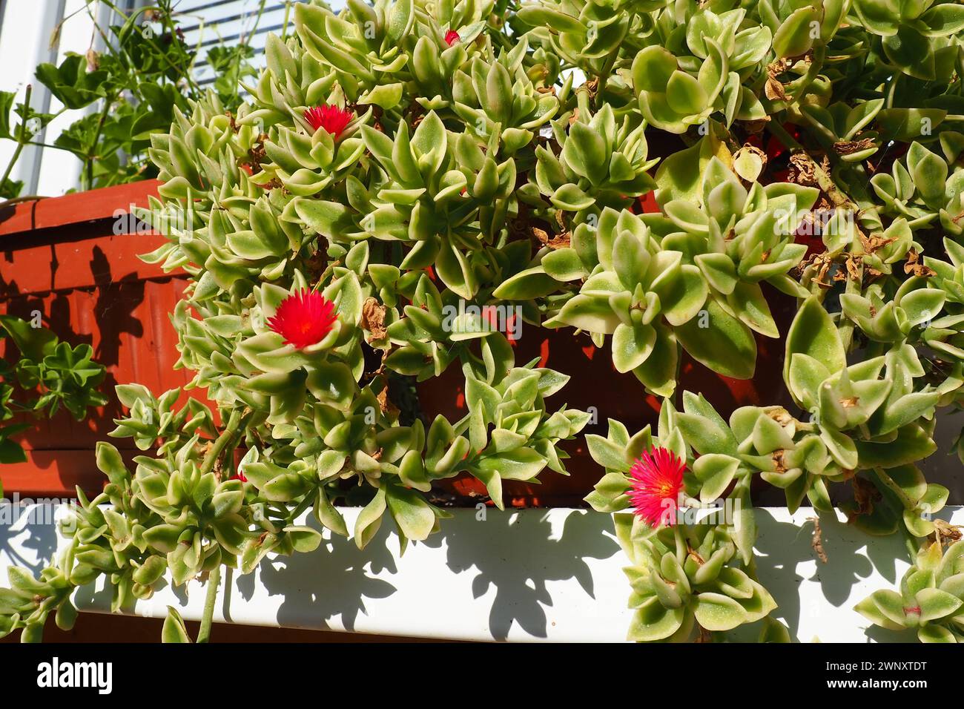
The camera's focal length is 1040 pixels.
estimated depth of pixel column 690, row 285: 34.3 centimetres
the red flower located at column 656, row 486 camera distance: 34.3 centimetres
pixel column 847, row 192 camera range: 39.1 centimetres
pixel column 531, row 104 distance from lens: 39.2 centimetres
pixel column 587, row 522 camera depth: 40.5 centimetres
